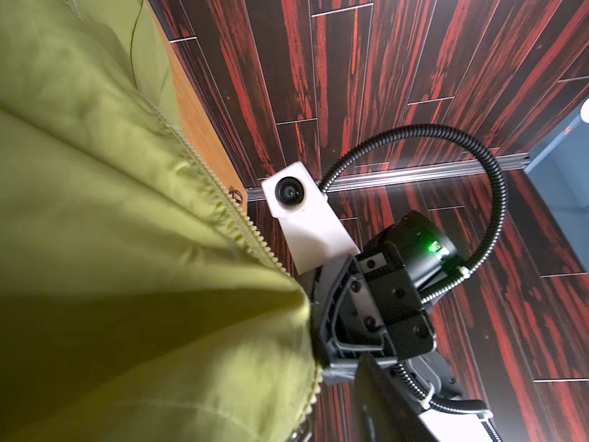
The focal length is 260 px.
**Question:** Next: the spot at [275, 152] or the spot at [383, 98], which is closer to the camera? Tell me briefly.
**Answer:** The spot at [383, 98] is in front.

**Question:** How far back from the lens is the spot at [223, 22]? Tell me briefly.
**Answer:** 47.6 cm or so.

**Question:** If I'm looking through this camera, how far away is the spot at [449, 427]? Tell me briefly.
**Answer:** It's roughly 25.3 cm from the lens.

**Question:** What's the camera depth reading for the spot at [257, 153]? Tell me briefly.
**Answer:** The spot at [257, 153] sits about 78.5 cm away.

